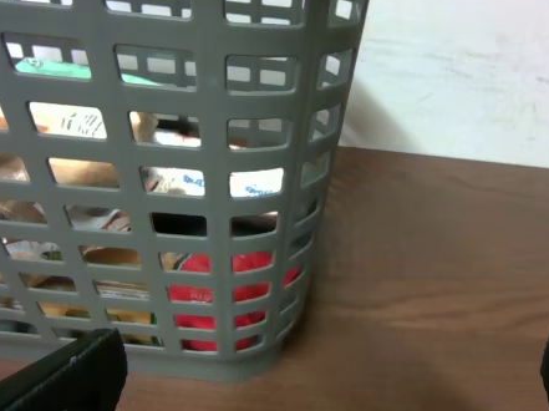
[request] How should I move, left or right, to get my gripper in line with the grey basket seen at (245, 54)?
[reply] Left.
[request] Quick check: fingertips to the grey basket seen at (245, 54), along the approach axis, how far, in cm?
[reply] 7.0 cm.
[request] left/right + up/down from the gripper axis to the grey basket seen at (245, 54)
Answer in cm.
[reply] Left: 2.9 cm / up: 6.4 cm.
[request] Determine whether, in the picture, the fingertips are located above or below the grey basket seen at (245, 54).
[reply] Below.
